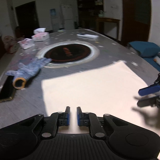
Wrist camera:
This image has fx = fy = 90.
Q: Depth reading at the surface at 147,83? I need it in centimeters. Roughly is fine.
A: about 25cm
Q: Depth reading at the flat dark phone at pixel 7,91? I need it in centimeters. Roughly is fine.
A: about 23cm
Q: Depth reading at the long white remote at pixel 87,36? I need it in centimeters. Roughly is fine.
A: about 60cm
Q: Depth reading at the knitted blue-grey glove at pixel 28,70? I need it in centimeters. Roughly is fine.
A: about 29cm
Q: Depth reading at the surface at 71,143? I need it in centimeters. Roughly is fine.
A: about 5cm
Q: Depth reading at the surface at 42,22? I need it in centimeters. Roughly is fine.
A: about 363cm
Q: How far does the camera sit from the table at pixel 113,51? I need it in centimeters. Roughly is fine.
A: about 42cm
